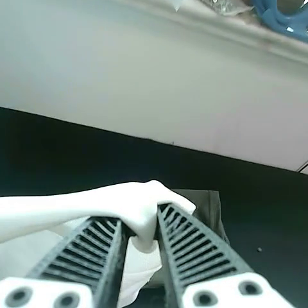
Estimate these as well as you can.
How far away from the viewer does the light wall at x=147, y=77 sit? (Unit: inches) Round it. 19
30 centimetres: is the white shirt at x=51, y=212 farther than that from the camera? Nope
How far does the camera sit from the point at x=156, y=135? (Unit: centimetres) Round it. 57
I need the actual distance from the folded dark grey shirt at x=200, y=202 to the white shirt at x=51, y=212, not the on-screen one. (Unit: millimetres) 375
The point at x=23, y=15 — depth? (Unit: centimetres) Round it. 41
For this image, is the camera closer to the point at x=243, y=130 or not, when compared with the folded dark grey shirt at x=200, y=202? Nope
